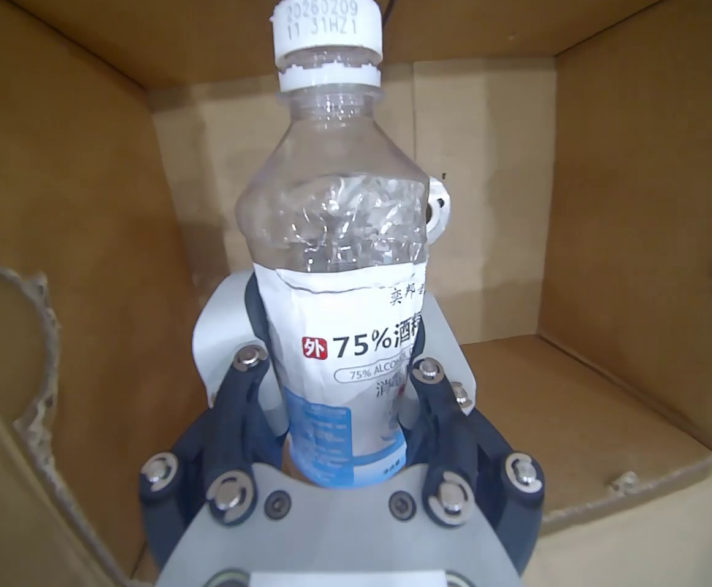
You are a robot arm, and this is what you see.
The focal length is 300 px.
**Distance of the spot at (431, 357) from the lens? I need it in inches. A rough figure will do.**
4 in

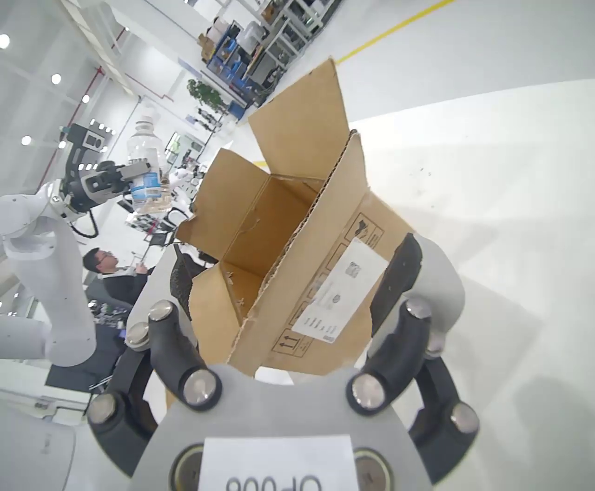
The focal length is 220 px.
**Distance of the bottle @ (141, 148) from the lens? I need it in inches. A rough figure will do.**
16 in

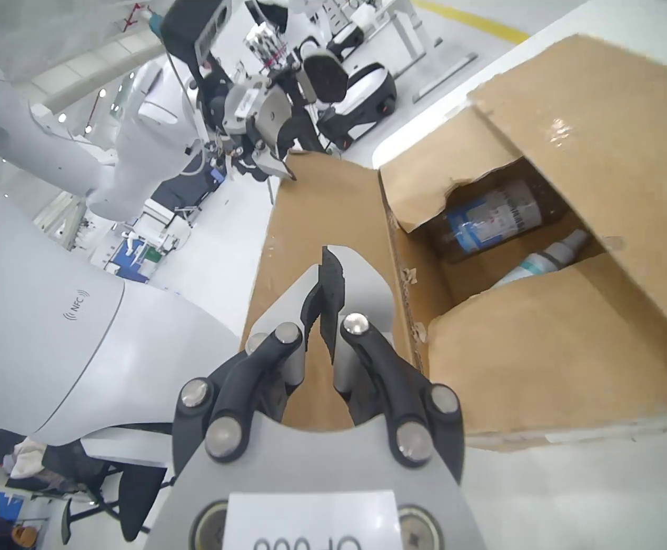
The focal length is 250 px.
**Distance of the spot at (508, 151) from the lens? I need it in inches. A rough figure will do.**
8 in

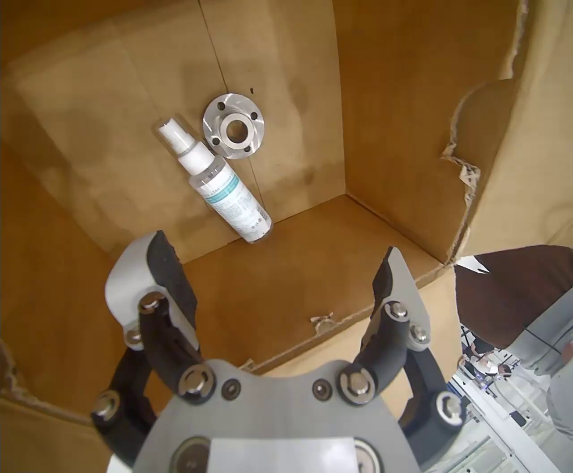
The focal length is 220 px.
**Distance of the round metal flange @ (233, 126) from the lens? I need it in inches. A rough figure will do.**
8 in

